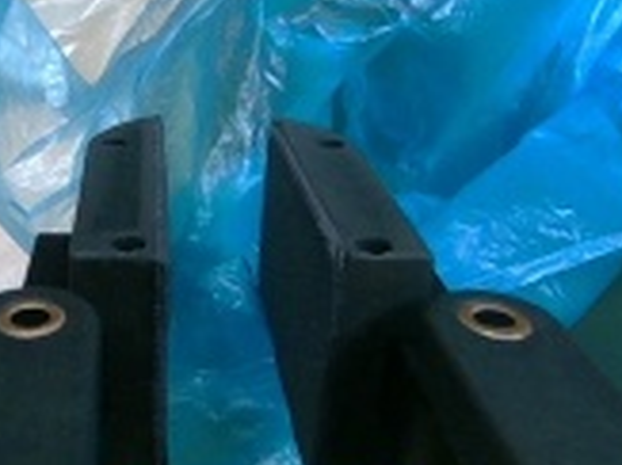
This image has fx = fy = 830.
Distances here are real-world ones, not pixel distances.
The spot at pixel [307, 402] and the spot at pixel [375, 230] are 0.02 m apart.
From the spot at pixel [391, 70] to the spot at pixel [200, 375] it is 0.06 m.
The spot at pixel [200, 375] lies at roughly 0.11 m from the camera.
Between the spot at pixel [223, 158] and the spot at pixel [406, 287], the lens is nearest to the spot at pixel [406, 287].
Of the spot at pixel [47, 314] and the spot at pixel [391, 70], the camera is closer to the spot at pixel [47, 314].
